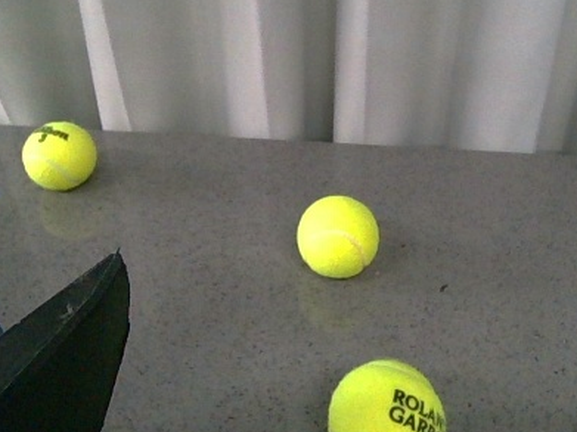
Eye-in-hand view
To aim the arm at the yellow-green ball near x=385, y=409, jog it 3 cm to the right and 21 cm down.
Moving straight along its axis, the tool tip reaches the level of the yellow-green ball near x=385, y=409 after 13 cm.
